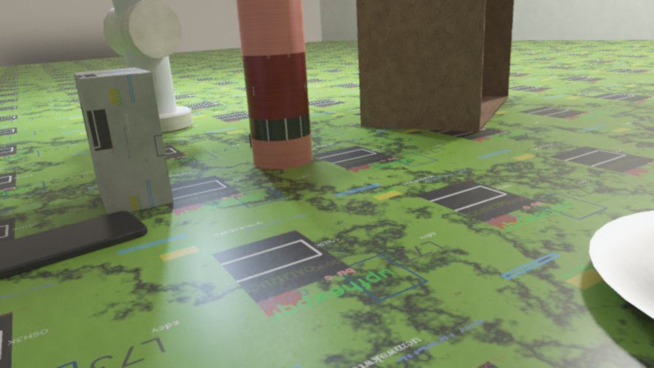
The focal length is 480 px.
Operator: How much further from the camera does the spot at pixel (438, 54) appear to be than the spot at pixel (253, 70)?
Robot: 17.2 cm
Operator: Next, the distance between the box @ (125, 138) and the spot at pixel (624, 240).
Robot: 48.6 cm
Operator: what is distance of the box @ (125, 138) to the camera
Robot: 52.6 cm
Operator: depth of the spot at pixel (258, 90)
Robot: 65.2 cm
Operator: How far into the scene is the spot at pixel (518, 50), counting from the camera?
Robot: 252.3 cm
